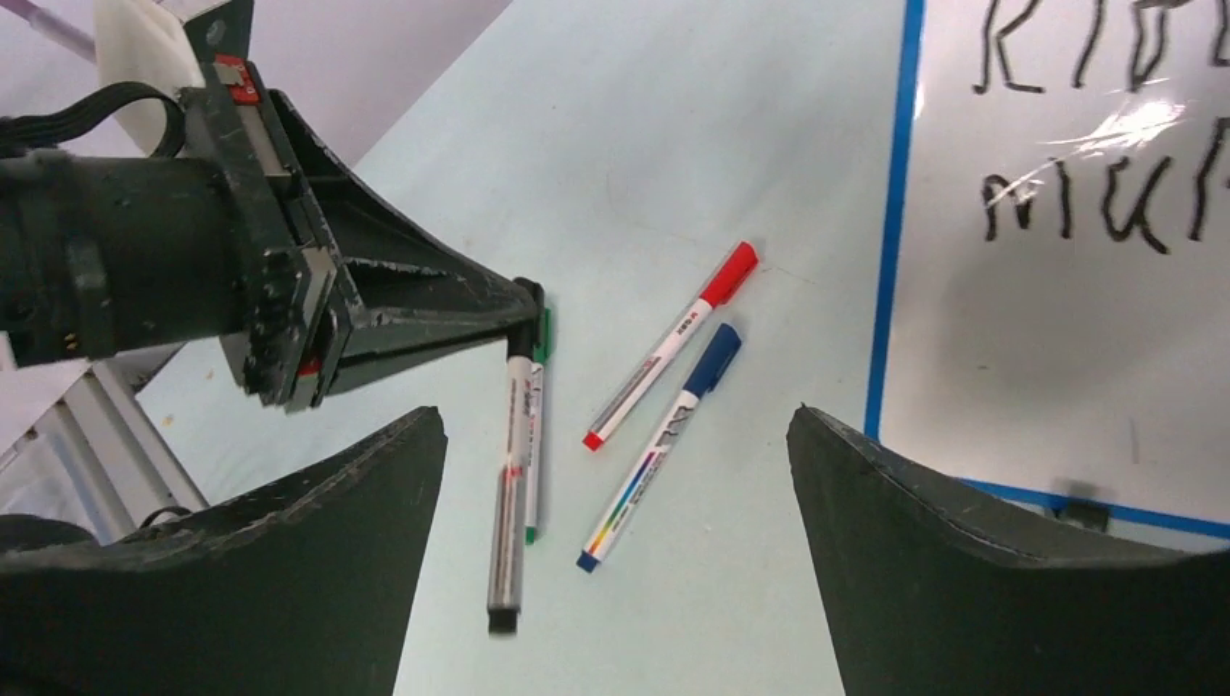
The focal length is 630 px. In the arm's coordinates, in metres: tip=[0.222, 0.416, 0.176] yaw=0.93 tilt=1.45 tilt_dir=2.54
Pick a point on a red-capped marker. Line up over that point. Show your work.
Red-capped marker: pixel (740, 261)
Spot straight below the gripper: (744, 567)
Gap right in the image ~ 0.017 m
Gap up in the image ~ 0.159 m
Image right, in the arm's axes = (cos(yaw), sin(yaw)) = (cos(0.93), sin(0.93)) = (0.598, 0.802)
Image up, in the arm's axes = (-sin(yaw), cos(yaw)) = (-0.802, 0.598)
Move = gap right * image right + gap up * image up = 0.017 * (0.598, 0.802) + 0.159 * (-0.802, 0.598) = (-0.117, 0.109) m
New position = tip + move = (0.222, 0.416) + (-0.117, 0.109) = (0.105, 0.525) m
Distance to move = sqrt((-0.117)**2 + 0.109**2) = 0.160 m
Lined up already (within 0.02 m)? 0.160 >= 0.02, so no
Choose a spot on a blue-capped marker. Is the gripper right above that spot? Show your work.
Blue-capped marker: pixel (724, 344)
Spot straight below the gripper: (744, 567)
Gap right in the image ~ 0.004 m
Gap up in the image ~ 0.109 m
Image right, in the arm's axes = (cos(yaw), sin(yaw)) = (cos(0.93), sin(0.93)) = (0.598, 0.802)
Image up, in the arm's axes = (-sin(yaw), cos(yaw)) = (-0.802, 0.598)
Move = gap right * image right + gap up * image up = 0.004 * (0.598, 0.802) + 0.109 * (-0.802, 0.598) = (-0.085, 0.068) m
New position = tip + move = (0.222, 0.416) + (-0.085, 0.068) = (0.137, 0.484) m
Distance to move = sqrt((-0.085)**2 + 0.068**2) = 0.109 m
Lined up (within 0.02 m)? 0.109 >= 0.02, so no
